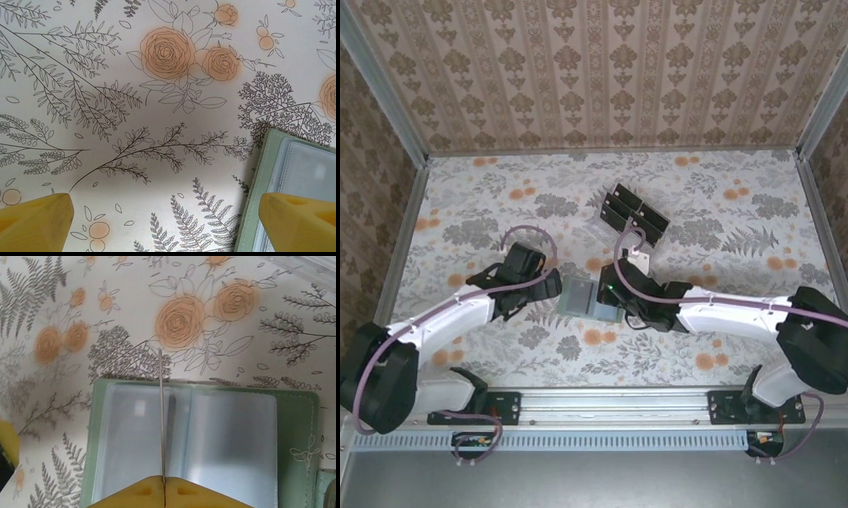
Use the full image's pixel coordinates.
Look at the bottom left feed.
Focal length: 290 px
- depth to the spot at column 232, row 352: 18.4 cm.
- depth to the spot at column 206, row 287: 20.1 cm.
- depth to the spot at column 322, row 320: 16.1 cm.
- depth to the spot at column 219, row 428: 17.6 cm.
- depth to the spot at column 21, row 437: 27.9 cm.
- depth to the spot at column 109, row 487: 20.4 cm.
